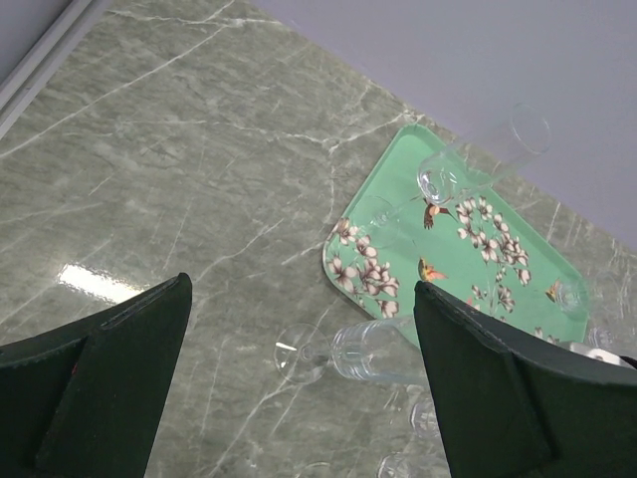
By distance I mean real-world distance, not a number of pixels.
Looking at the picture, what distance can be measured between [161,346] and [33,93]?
0.416 meters

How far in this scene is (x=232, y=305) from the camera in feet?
1.403

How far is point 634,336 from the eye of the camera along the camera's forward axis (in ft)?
2.351

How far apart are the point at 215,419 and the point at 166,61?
41.6 cm

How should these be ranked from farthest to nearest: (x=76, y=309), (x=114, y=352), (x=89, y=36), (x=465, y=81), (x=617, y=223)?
1. (x=617, y=223)
2. (x=465, y=81)
3. (x=89, y=36)
4. (x=76, y=309)
5. (x=114, y=352)

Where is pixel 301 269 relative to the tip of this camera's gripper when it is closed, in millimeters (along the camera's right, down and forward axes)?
(-14, 16, 324)

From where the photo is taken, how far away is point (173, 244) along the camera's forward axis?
0.419 metres

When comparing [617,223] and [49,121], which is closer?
[49,121]

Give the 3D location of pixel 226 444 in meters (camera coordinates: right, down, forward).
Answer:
(-0.091, 0.204, 0.388)

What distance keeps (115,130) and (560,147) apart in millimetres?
650

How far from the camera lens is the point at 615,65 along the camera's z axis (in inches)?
19.26

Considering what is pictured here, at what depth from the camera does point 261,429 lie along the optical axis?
406 millimetres

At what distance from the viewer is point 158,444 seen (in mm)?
365

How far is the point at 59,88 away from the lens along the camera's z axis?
0.412 metres

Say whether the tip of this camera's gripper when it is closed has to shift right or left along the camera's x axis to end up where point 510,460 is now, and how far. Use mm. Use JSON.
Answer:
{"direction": "right", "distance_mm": 44}

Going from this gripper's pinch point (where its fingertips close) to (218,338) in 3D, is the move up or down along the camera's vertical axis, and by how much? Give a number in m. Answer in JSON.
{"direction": "down", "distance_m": 0.085}

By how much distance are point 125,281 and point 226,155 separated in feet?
0.607

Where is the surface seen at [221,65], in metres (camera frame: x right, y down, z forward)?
(-0.124, -0.229, 0.503)

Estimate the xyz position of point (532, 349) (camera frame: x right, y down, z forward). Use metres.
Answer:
(0.047, 0.023, 0.083)

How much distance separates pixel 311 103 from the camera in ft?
1.794

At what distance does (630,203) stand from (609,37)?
1.165 feet

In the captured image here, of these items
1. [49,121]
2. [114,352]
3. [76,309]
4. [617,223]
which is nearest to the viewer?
[114,352]

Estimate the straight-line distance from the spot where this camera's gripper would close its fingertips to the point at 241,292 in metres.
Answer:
0.300

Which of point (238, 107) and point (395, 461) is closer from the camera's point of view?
point (395, 461)

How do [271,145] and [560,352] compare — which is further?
[271,145]

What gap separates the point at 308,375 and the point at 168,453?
159 millimetres

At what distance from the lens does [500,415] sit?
0.080 m
